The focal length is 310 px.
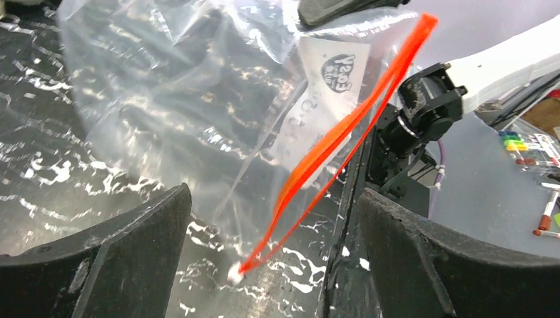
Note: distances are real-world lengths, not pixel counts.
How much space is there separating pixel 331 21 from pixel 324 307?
301mm

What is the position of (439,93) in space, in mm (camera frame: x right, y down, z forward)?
(217, -89, 417)

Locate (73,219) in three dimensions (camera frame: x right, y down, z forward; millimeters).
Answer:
(-208, 60, 306)

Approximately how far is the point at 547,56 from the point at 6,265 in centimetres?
51.5

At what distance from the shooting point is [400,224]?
0.328ft

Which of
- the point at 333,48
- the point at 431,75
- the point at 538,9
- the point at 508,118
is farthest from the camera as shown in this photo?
the point at 508,118

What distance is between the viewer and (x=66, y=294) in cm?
6.4

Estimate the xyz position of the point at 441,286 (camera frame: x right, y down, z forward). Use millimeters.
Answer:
(39, 31, 75)

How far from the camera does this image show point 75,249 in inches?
2.95

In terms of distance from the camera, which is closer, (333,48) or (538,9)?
(333,48)

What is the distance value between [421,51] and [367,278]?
54.1 cm

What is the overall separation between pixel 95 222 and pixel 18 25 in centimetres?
30.9

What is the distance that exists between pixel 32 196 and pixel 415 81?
483 mm

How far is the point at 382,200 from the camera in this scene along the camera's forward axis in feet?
0.410

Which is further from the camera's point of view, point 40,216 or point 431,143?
point 431,143

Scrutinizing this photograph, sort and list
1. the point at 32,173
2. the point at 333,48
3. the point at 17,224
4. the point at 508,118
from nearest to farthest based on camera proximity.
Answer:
the point at 333,48 → the point at 17,224 → the point at 32,173 → the point at 508,118

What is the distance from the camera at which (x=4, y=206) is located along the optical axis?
291mm

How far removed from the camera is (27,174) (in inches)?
12.32

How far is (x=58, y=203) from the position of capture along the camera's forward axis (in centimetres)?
30.8

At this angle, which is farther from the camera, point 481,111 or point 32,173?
point 481,111

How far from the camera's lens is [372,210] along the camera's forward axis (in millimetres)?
127

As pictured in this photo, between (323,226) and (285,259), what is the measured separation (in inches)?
2.84

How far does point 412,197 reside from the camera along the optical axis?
48.6 centimetres
